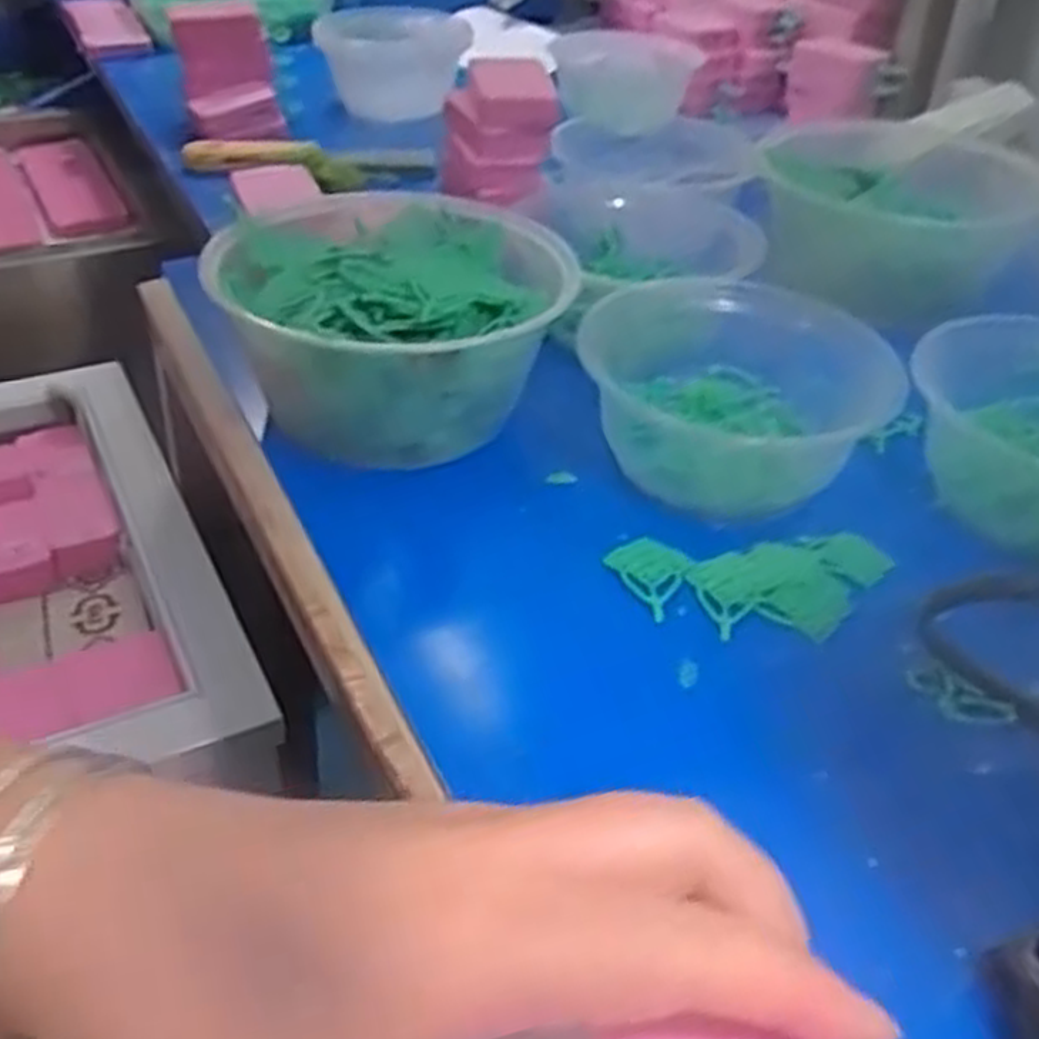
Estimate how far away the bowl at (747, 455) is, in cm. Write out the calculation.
Edges: (588, 376), (908, 376)
Physical span ~ 14.6 cm
Span in pixels = 908 - 588 = 320 px
Focal length ~ 1060 px
Depth = focal length * physical span / span in pixels = 1060 * 14.6 / 320 = 48.4 cm
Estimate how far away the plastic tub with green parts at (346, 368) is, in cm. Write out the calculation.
Edges: (200, 283), (580, 283)
Physical span ~ 18.0 cm
Span in pixels = 580 - 200 = 380 px
Depth = focal length * physical span / span in pixels = 1060 * 18.0 / 380 = 50.2 cm
